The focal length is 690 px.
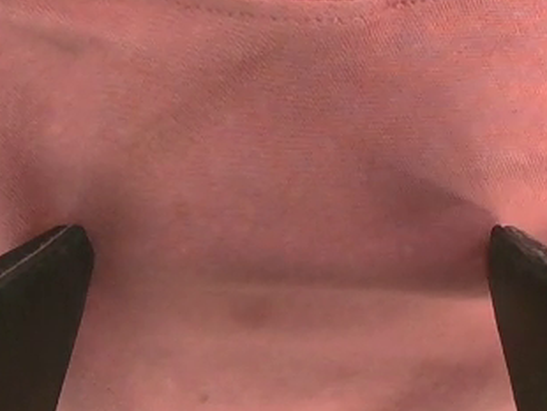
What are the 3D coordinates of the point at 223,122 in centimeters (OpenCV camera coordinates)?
(-1.1, -1.9, 15.3)

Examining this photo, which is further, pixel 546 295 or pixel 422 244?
pixel 422 244

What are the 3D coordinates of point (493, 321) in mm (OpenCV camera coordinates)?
(55, 29, 172)

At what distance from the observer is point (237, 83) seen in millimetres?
150

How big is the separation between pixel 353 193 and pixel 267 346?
4.5cm

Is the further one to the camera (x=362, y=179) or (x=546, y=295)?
(x=362, y=179)

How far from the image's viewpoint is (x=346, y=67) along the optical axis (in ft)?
0.486

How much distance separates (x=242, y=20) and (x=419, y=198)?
0.190 ft

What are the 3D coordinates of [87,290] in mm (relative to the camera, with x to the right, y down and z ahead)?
(-39, 18, 153)

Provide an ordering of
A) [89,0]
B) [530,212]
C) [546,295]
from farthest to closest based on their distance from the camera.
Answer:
[530,212]
[89,0]
[546,295]

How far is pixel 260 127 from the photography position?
0.153 meters

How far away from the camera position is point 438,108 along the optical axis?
0.498ft

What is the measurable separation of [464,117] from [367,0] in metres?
0.035

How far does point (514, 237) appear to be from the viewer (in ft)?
0.436

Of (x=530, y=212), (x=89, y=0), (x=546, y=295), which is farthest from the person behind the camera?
(x=530, y=212)

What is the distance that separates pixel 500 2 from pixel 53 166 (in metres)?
0.106

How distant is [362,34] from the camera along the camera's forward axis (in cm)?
14.5

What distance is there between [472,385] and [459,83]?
7.9 centimetres

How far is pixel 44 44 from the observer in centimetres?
14.6

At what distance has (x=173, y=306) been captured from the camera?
6.68 inches

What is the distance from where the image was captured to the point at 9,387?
116 mm

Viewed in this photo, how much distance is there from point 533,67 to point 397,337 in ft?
0.243
